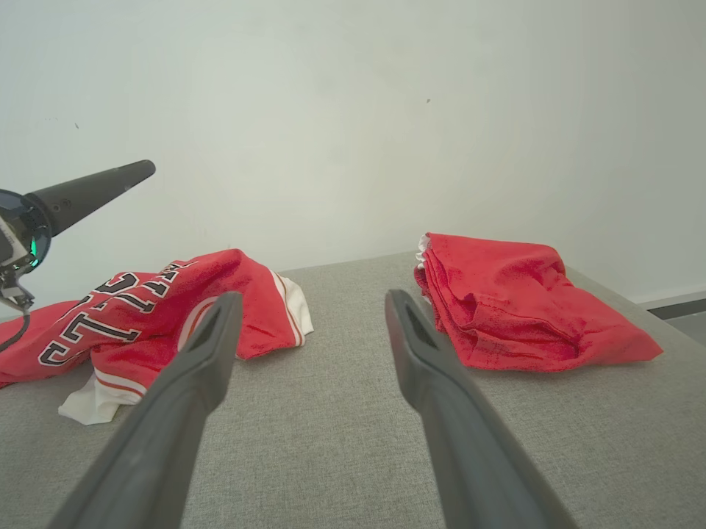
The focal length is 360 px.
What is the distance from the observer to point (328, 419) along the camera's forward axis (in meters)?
0.256

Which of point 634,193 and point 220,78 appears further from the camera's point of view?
point 634,193

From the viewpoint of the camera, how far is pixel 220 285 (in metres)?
0.326

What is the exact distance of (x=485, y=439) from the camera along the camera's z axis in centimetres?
6.4

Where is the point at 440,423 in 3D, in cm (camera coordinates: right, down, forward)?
(1.8, 3.2, 7.1)

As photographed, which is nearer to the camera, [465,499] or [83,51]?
[465,499]

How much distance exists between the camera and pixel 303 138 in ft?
1.972

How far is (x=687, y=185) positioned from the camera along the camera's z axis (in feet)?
2.393

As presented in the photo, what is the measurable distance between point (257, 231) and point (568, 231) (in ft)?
1.974

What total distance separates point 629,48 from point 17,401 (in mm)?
957

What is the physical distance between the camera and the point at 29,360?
28.0 cm

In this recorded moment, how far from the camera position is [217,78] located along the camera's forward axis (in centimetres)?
55.5

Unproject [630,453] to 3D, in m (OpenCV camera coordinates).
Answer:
(0.177, 0.121, 0.225)

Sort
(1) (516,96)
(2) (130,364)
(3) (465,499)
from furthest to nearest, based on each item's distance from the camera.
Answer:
(1) (516,96) → (2) (130,364) → (3) (465,499)

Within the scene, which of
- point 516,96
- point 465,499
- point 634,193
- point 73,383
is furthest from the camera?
point 634,193

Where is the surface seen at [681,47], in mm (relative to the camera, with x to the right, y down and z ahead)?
(552, -365, 632)

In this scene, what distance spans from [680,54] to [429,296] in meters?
0.666

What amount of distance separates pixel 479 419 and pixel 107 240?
716 millimetres

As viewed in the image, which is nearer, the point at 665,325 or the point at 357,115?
the point at 665,325

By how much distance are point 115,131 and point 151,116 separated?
0.214 ft

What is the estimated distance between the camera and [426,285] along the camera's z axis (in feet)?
1.212

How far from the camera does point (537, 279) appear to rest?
0.354 m

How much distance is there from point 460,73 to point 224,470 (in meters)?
0.637
